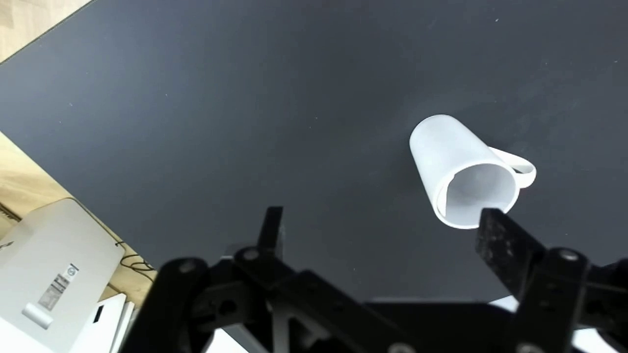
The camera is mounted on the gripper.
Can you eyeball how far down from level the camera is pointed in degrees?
57
